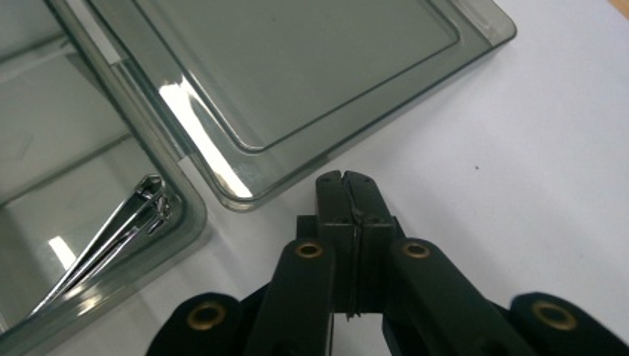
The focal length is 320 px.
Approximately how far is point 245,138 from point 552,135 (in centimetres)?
12.3

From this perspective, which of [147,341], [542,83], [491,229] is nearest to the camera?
[147,341]

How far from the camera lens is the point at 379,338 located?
8.8 cm

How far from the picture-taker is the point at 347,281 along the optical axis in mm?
80

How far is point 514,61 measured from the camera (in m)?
0.140

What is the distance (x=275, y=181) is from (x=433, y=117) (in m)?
0.068

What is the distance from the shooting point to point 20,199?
0.328ft

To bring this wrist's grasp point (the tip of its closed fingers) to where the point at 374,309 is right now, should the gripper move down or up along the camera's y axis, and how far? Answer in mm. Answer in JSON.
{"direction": "down", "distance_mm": 26}

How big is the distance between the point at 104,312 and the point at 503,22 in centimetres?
19.2

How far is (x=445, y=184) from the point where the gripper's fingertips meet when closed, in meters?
0.041

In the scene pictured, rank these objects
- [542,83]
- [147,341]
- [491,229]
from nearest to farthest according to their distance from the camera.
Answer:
[147,341] < [491,229] < [542,83]

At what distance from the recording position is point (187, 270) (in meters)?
0.101

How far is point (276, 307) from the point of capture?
0.054 metres

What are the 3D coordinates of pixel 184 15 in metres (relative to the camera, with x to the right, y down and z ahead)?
(-0.051, -0.064, 0.125)

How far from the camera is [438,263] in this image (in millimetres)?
66

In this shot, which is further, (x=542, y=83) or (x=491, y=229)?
(x=542, y=83)

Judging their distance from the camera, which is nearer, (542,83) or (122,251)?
(122,251)

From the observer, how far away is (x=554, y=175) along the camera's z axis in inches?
4.95

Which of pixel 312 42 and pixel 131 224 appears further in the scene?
pixel 312 42

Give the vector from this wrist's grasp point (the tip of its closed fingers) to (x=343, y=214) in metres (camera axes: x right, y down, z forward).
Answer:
(-0.001, 0.003, -0.031)

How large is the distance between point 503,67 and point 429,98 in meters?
0.040

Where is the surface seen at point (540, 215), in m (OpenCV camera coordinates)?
(0.085, 0.014, 0.120)

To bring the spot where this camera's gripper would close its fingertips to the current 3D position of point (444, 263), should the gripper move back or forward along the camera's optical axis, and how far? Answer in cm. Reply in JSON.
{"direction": "back", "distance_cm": 4.7}

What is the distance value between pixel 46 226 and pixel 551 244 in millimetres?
171

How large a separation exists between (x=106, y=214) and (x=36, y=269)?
0.024m

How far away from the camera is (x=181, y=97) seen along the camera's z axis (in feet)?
0.376

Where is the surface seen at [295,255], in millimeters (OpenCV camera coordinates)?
(-4, 17, 69)
